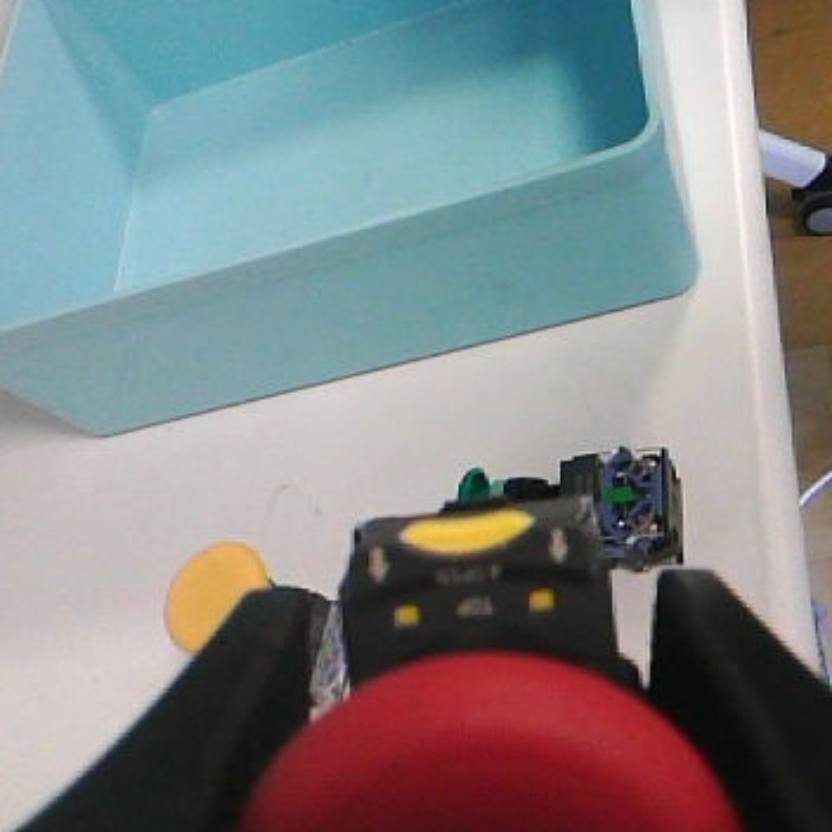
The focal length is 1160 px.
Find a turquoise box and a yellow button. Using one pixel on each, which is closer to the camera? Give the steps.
Turquoise box: pixel (329, 126), depth ≈ 59.0 cm
Yellow button: pixel (223, 573), depth ≈ 37.7 cm
Depths: 37.7 < 59.0
Answer: yellow button
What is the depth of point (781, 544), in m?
0.385
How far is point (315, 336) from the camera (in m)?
0.466
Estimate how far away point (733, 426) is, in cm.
41.7
